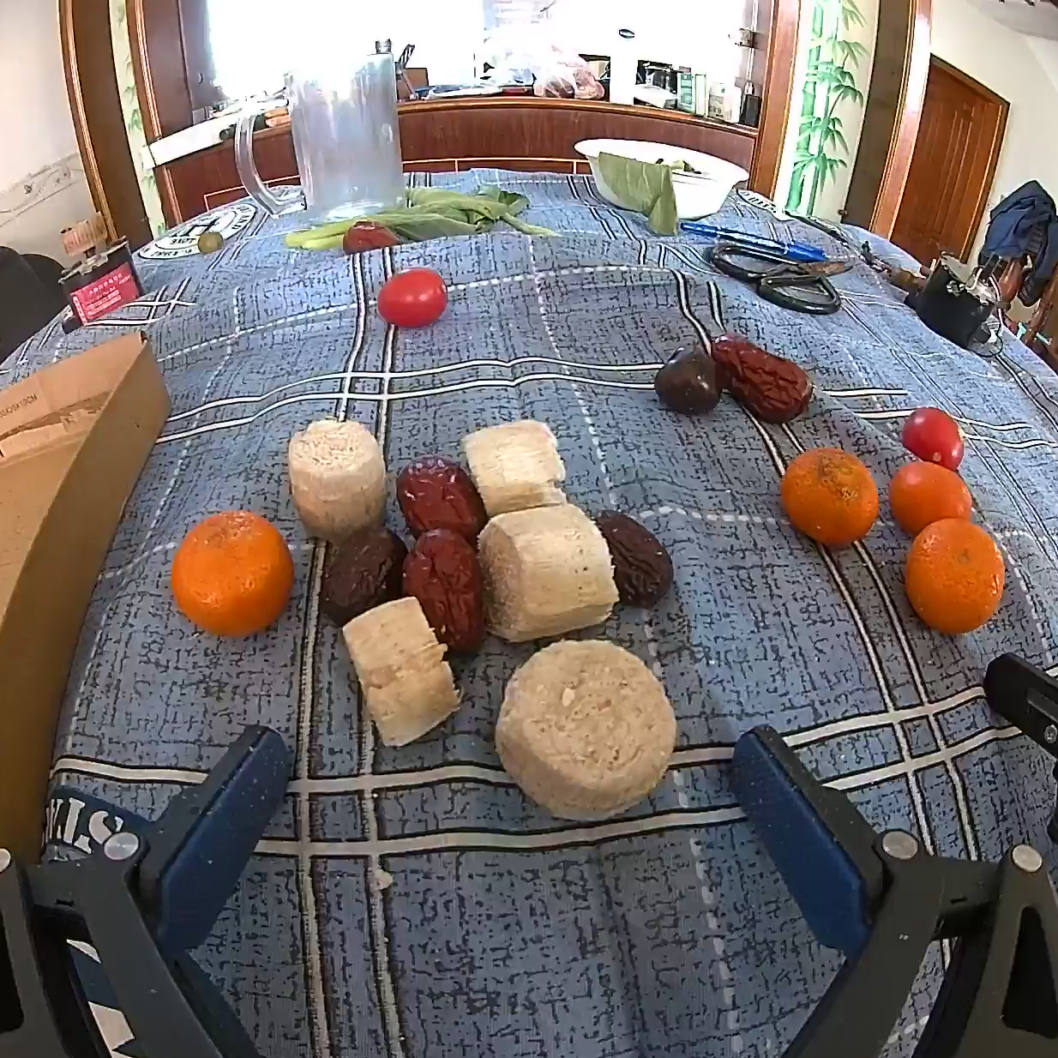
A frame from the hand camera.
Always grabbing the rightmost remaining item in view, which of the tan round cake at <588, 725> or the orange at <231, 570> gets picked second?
the orange
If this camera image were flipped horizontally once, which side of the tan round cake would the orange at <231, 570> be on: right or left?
right
